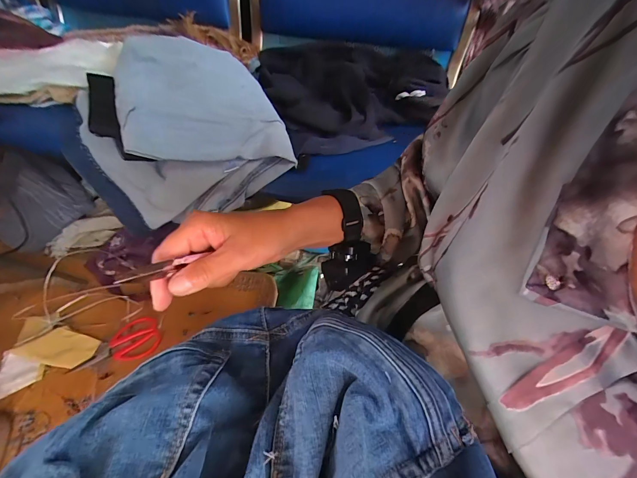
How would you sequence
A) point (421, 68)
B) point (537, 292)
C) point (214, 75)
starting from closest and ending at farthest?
1. point (537, 292)
2. point (214, 75)
3. point (421, 68)

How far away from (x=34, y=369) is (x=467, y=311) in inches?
34.02

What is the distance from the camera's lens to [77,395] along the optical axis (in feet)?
2.077

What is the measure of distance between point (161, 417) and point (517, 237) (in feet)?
0.851

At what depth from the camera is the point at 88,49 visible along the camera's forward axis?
23.29 inches

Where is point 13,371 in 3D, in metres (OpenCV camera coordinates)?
(-0.638, 0.276, 0.629)

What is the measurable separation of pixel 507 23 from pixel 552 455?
29.8 centimetres

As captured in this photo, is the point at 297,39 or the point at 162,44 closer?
the point at 162,44

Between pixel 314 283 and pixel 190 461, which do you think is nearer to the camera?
pixel 190 461

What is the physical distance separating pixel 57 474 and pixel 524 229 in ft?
1.019

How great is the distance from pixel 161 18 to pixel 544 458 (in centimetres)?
103.8

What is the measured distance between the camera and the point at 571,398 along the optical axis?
0.180 metres

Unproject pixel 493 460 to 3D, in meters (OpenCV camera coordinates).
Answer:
(0.117, 0.148, 0.201)

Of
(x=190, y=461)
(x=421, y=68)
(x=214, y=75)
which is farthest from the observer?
(x=421, y=68)

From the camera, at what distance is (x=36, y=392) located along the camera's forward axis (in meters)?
0.630

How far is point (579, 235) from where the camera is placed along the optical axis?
0.567 feet

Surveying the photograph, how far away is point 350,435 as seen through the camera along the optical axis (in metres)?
0.169

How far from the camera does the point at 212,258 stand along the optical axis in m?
0.238

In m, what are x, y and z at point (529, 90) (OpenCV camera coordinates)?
(0.144, -0.101, 0.205)

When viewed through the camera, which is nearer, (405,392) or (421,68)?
(405,392)

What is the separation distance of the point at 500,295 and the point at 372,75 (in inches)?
27.26

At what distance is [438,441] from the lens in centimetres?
18.9

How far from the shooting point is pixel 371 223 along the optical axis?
0.330m
